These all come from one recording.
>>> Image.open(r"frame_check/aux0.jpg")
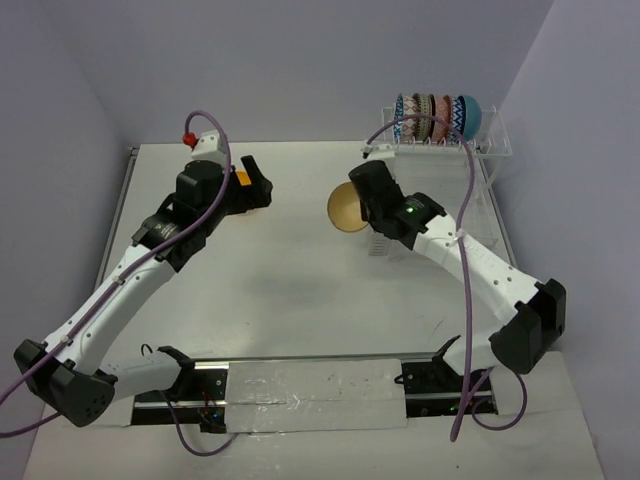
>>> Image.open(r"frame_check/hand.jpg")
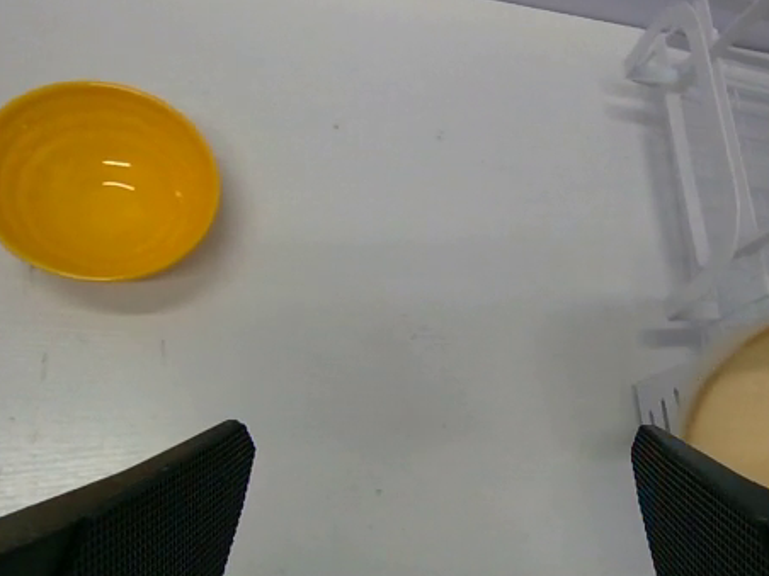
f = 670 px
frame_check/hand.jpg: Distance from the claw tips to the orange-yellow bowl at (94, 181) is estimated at 36 centimetres.
